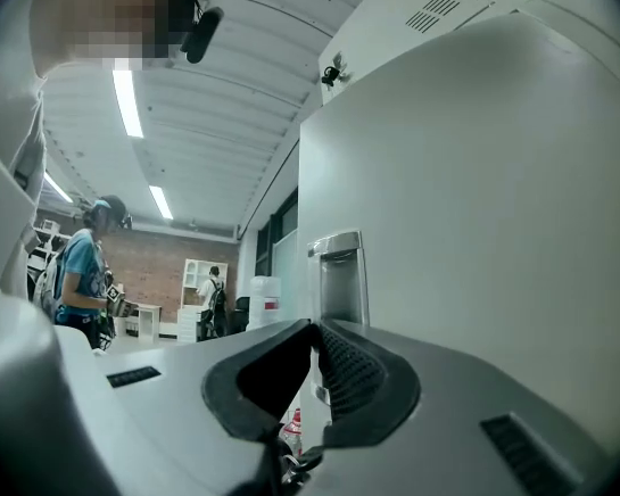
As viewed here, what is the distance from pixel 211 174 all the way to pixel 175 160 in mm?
556

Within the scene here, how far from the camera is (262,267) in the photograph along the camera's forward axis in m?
3.228

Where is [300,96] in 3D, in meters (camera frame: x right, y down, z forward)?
(-0.094, -1.398, 1.255)

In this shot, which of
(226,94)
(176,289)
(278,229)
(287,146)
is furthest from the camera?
(176,289)

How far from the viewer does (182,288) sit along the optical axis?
344.2 cm

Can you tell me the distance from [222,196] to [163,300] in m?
2.778

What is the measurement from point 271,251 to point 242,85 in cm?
232.5

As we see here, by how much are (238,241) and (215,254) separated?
0.656 metres

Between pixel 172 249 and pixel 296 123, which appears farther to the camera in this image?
pixel 172 249

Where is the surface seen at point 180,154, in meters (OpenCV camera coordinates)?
(-1.748, -1.221, 1.800)

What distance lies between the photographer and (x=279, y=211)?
2873 millimetres

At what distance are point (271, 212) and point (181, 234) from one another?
2.621 meters

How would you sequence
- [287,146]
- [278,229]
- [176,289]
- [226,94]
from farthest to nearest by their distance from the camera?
1. [176,289]
2. [278,229]
3. [287,146]
4. [226,94]

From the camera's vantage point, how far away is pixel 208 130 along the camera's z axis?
1534mm

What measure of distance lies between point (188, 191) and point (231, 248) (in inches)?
75.03

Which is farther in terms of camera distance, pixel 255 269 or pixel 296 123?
pixel 255 269

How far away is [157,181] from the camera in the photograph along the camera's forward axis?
2.254 m

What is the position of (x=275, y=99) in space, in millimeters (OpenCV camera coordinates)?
(-333, -1389, 1280)

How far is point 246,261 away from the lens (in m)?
3.607

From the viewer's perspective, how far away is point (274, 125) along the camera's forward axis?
1.574 metres

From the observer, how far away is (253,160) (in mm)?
2091

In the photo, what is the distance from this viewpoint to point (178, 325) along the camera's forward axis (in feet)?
9.708

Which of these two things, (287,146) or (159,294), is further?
(159,294)
